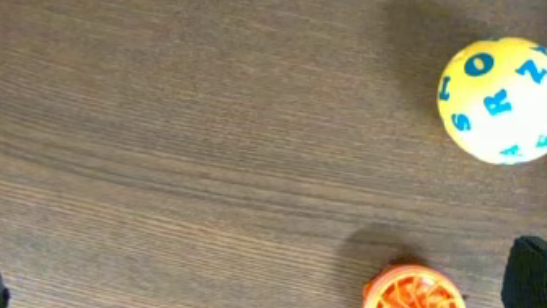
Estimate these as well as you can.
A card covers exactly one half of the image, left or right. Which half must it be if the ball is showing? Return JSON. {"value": "left"}
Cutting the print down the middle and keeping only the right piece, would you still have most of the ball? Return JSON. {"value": "yes"}
